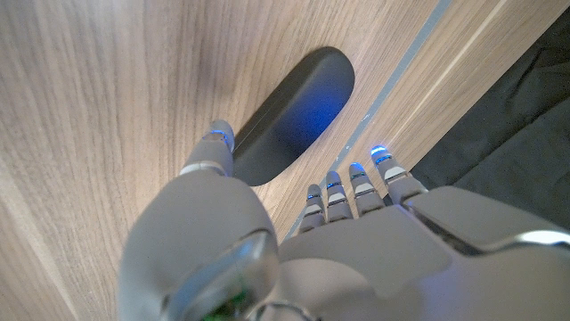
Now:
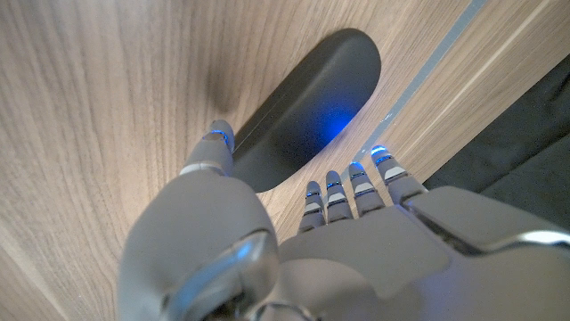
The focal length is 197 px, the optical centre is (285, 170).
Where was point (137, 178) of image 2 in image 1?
[150, 176]
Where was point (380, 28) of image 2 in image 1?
[353, 45]
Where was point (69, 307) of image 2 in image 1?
[79, 303]
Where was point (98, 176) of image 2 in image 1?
[118, 174]
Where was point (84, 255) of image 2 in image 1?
[98, 250]
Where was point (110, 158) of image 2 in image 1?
[129, 158]
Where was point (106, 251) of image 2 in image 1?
[118, 245]
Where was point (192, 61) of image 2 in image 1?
[201, 76]
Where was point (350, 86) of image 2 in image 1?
[330, 92]
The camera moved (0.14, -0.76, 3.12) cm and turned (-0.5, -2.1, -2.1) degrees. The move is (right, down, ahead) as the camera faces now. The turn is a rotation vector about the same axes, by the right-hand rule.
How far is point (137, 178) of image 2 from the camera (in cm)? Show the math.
Same point in image 1: (150, 176)
Lens distortion: small
Without the rotation = (150, 176) rotated by (0.5, 2.1, 2.1) degrees = (160, 169)
Shift in x = 160 - 137 = 23 px
Pixels from centre = 160 - 285 = -125 px
Depth = (focal length * move right - pixels from centre * move ahead) / shift = (197 * 0.14 - (-125) * 3.12) / 23 = (27.58 - (-390)) / 23 = 417.58 / 23 = 18.2 cm
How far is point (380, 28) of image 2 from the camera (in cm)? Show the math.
Same point in image 1: (353, 45)
Lens distortion: small, but non-square pixels can throw off triangulation
Estimated depth ≈ 15.8 cm
